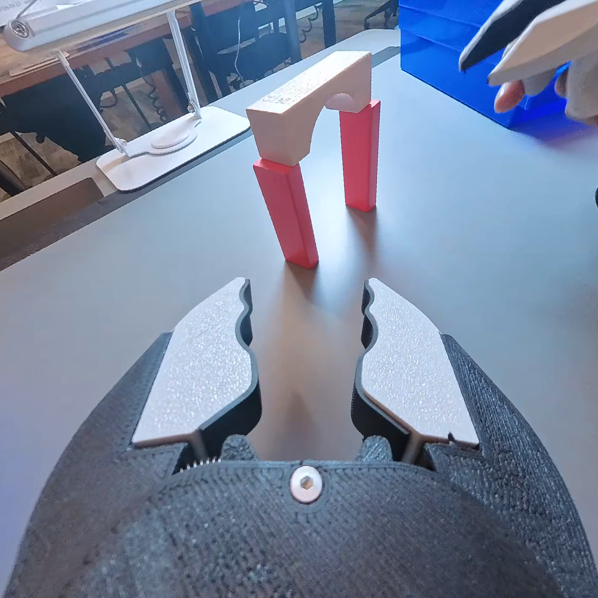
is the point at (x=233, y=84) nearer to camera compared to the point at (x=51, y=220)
No.

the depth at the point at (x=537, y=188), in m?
Approximately 0.24 m.

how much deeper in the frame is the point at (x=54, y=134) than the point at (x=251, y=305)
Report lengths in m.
Something like 1.37 m.

